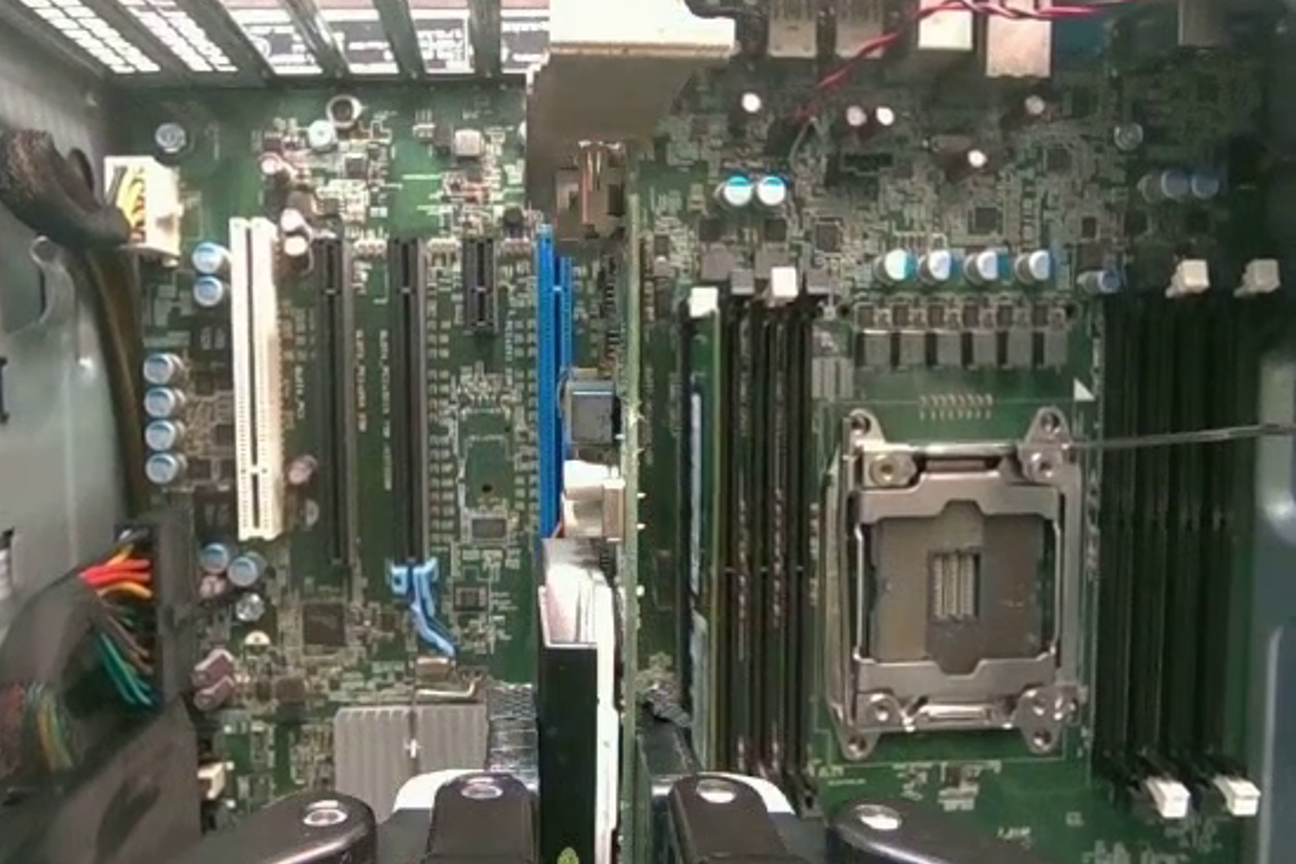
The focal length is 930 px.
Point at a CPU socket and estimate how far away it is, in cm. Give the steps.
Position in the image: (952, 593)
Edges: (951, 443), (955, 731)
Size in the image = √((955 − 951)² + (731 − 443)²) = 288 px
Physical size ≈ 8.4 cm
Depth = focal length × physical size / size in the image = 930 × 8.4 / 288 = 27.1 cm
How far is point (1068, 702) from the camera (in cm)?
27.1
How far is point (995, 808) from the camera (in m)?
0.276
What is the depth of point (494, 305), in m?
0.256
